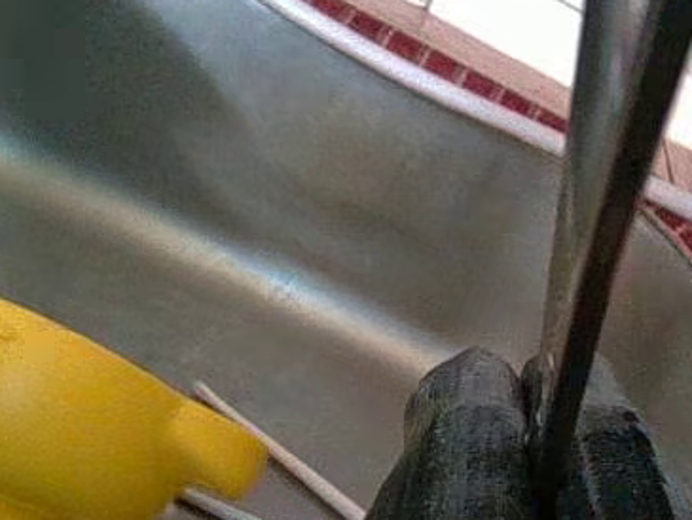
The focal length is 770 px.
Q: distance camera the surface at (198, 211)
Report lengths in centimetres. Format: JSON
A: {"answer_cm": 39.9}
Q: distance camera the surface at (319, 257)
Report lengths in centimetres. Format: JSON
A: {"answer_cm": 39.4}
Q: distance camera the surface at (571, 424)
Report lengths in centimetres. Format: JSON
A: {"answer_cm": 6.5}
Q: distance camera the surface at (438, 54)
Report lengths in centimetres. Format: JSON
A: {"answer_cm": 36.0}
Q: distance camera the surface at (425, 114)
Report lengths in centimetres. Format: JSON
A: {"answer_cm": 34.6}
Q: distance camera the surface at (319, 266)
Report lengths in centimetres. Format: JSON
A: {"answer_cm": 39.5}
